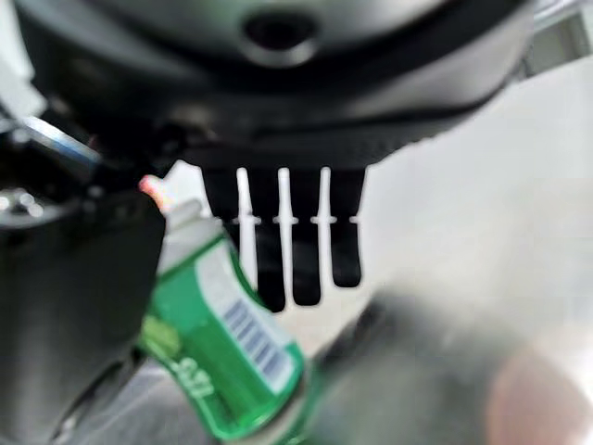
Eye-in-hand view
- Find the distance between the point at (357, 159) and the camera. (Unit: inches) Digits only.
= 3.2
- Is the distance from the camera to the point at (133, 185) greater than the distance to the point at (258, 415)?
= no
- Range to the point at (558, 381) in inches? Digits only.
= 3.6
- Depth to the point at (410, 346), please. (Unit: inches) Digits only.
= 5.7
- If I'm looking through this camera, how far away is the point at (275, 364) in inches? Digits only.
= 4.0
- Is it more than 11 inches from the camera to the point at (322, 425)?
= no
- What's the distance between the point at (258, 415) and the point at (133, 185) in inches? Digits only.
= 3.5
